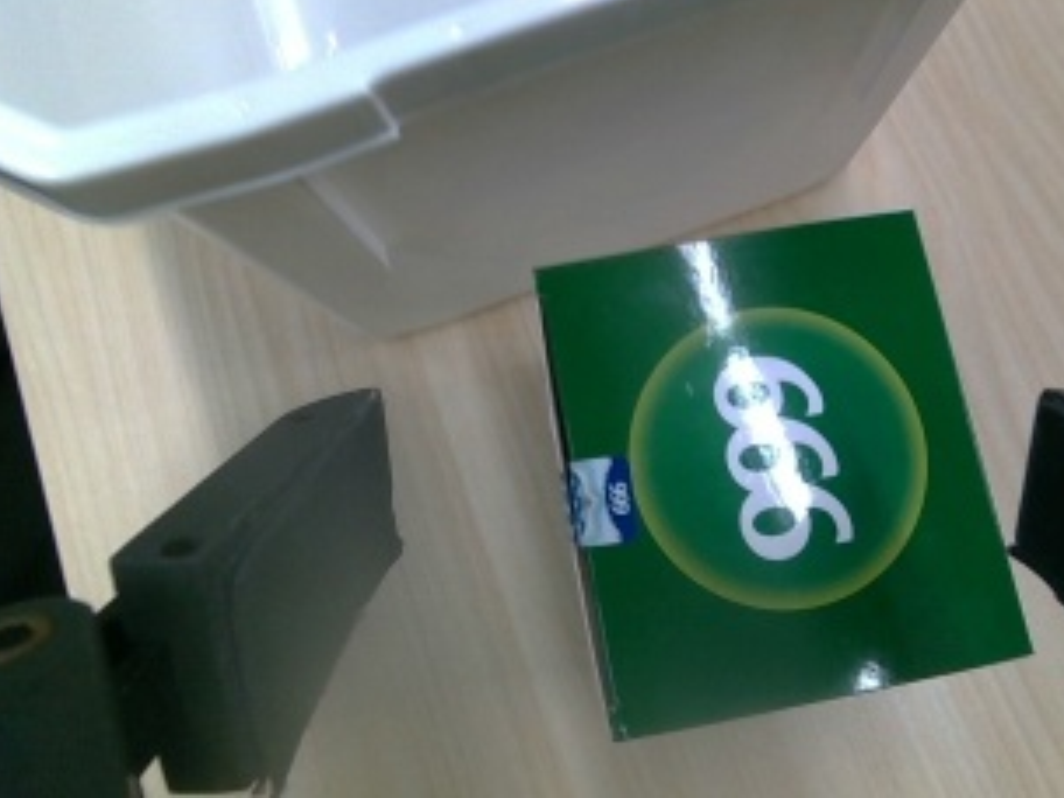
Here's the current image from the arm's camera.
What's the actual width across the green box at (796, 575)? Tell me briefly.
The green box at (796, 575): about 7.3 cm.
Estimate depth: the green box at (796, 575). Tell me briefly.
The camera is 13.3 cm from the green box at (796, 575).
